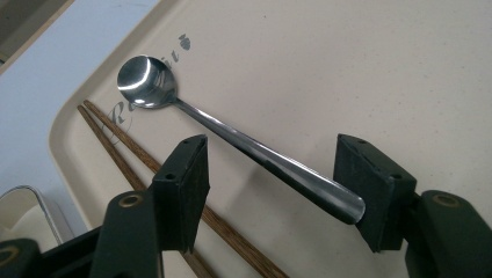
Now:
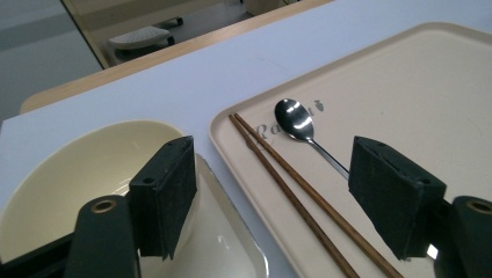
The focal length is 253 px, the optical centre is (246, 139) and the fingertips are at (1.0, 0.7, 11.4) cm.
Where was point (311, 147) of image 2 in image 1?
[176, 110]
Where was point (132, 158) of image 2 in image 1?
out of view
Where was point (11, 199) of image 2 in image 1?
out of view
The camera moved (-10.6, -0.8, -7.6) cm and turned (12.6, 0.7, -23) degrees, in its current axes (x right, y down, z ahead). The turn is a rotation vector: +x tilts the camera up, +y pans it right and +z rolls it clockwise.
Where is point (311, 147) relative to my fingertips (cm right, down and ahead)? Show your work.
Match in image 1: (176, 110)
Lens distortion: small
With the camera's turn undone = (176, 110) rotated by (-12.6, -0.7, 23) degrees = (179, 139)
Parallax in x = 179 - 311 = -132 px
Pixels from centre = 179 - 246 = -67 px
Depth = (focal length * move right - pixels from centre * move ahead) / parallax = (253 * (-10.6) - (-67) * (-7.6)) / (-132) = (-2681.8 - 509.2) / (-132) = -3191 / (-132) = 24.2 cm
Right of the camera = (x - centre x) * depth / focal length = (311 - 246) * 24.2 / 253 = 6.2 cm
Down from the camera = (y - centre y) * depth / focal length = (147 - 139) * 24.2 / 253 = 0.8 cm
From the fingertips = (right, down, depth) - fingertips = (6.2, 0.8, 24.2) - (1.0, 0.7, 11.4) = (5.2, 0.1, 12.8) cm
Between the fingers? no
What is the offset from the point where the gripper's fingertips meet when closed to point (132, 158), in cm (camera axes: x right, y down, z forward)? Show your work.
Match in image 1: out of view, so can't triangulate
Estimated depth ~ 20.8 cm
Right of the camera = (x - centre x) * depth / focal length = (132 - 246) * 20.8 / 253 = -9.4 cm
Down from the camera = (y - centre y) * depth / focal length = (158 - 139) * 20.8 / 253 = 1.6 cm
From the fingertips = (right, down, depth) - fingertips = (-9.4, 1.6, 20.8) - (1.0, 0.7, 11.4) = (-10.4, 0.9, 9.4) cm
Between the fingers? no
